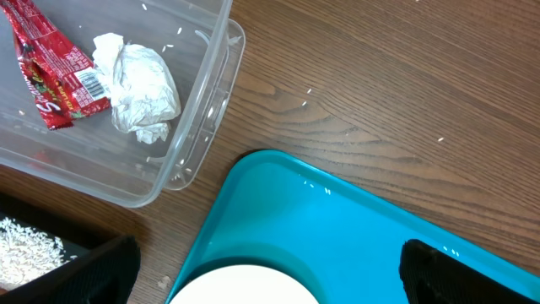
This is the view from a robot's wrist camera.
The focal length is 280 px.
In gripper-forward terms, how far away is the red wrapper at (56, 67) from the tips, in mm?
177
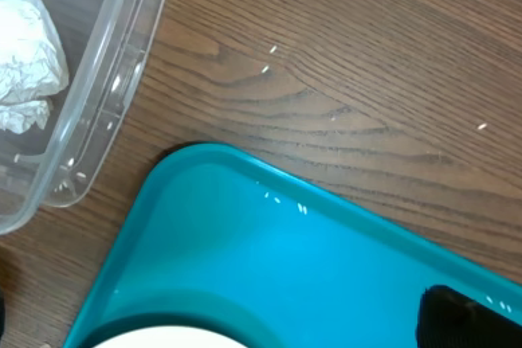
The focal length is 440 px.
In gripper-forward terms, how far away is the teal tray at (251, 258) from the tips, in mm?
170
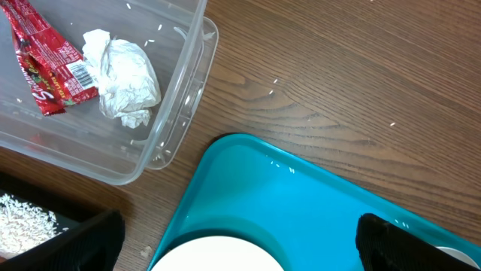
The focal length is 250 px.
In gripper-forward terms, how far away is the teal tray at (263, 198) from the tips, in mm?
170
